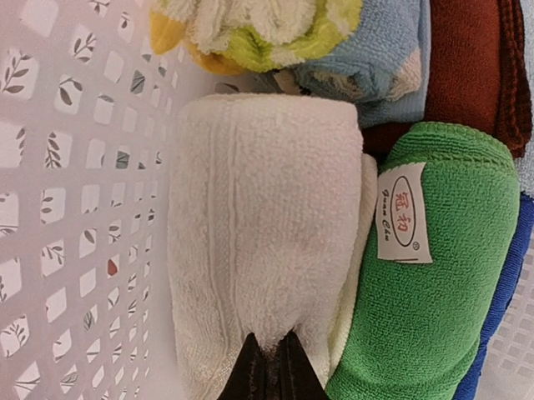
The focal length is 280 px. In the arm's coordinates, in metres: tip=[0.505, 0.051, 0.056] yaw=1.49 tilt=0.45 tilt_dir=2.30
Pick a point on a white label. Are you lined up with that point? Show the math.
White label: pixel (401, 216)
Where the gripper would land: (272, 343)
Error right in the picture: about 0.044 m
Error up in the picture: about 0.045 m
Picture right, in the arm's axes = (cos(yaw), sin(yaw)) = (cos(1.49), sin(1.49)) = (0.081, 0.997)
Picture up, in the arm's axes = (-sin(yaw), cos(yaw)) = (-0.997, 0.081)
Move = error right * picture right + error up * picture up = 0.044 * (0.081, 0.997) + 0.045 * (-0.997, 0.081) = (-0.041, 0.048) m
Target = tip + move = (0.505, 0.051) + (-0.041, 0.048) = (0.464, 0.099) m
Distance to move = sqrt((-0.041)^2 + 0.048^2) = 0.063 m
Lined up (within 0.02 m)? 0.063 >= 0.02, so no
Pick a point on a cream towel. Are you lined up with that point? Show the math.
Cream towel: pixel (265, 170)
Where the gripper would land: (272, 343)
Error right in the picture: about -0.003 m
Error up in the picture: about 0.061 m
Picture right, in the arm's axes = (cos(yaw), sin(yaw)) = (cos(1.49), sin(1.49)) = (0.081, 0.997)
Picture up, in the arm's axes = (-sin(yaw), cos(yaw)) = (-0.997, 0.081)
Move = error right * picture right + error up * picture up = -0.003 * (0.081, 0.997) + 0.061 * (-0.997, 0.081) = (-0.061, 0.002) m
Target = tip + move = (0.505, 0.051) + (-0.061, 0.002) = (0.444, 0.053) m
Distance to move = sqrt((-0.061)^2 + 0.002^2) = 0.061 m
Lined up (within 0.02 m)? 0.061 >= 0.02, so no
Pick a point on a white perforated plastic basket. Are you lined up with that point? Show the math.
White perforated plastic basket: pixel (89, 102)
Where the gripper would land: (272, 343)
Error right in the picture: about -0.046 m
Error up in the picture: about 0.077 m
Picture right, in the arm's axes = (cos(yaw), sin(yaw)) = (cos(1.49), sin(1.49)) = (0.081, 0.997)
Picture up, in the arm's axes = (-sin(yaw), cos(yaw)) = (-0.997, 0.081)
Move = error right * picture right + error up * picture up = -0.046 * (0.081, 0.997) + 0.077 * (-0.997, 0.081) = (-0.080, -0.040) m
Target = tip + move = (0.505, 0.051) + (-0.080, -0.040) = (0.425, 0.011) m
Distance to move = sqrt((-0.080)^2 + (-0.040)^2) = 0.089 m
Lined up (within 0.02 m)? 0.089 >= 0.02, so no
